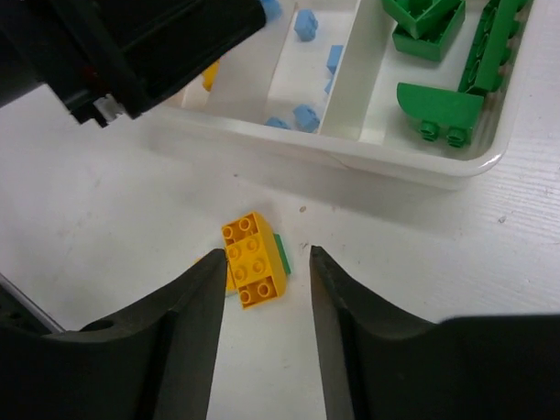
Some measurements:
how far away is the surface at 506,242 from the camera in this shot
208 mm or so.
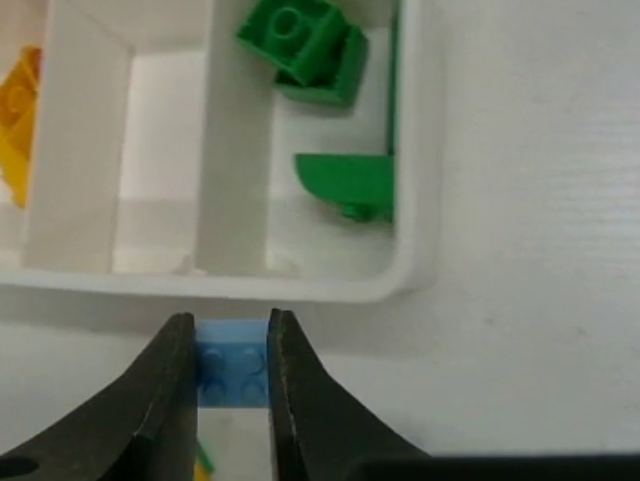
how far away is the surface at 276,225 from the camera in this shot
325 mm or so.
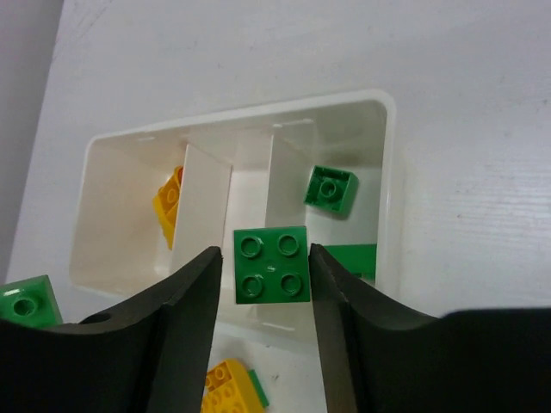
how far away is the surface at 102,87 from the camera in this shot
505 mm or so.
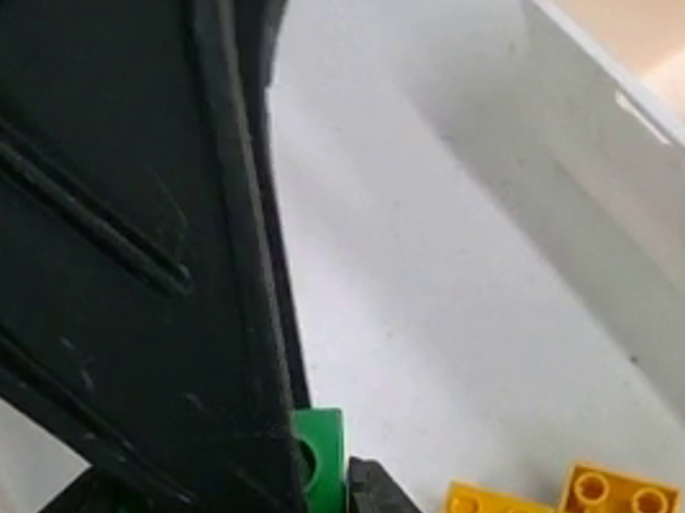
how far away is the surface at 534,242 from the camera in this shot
365 mm or so.
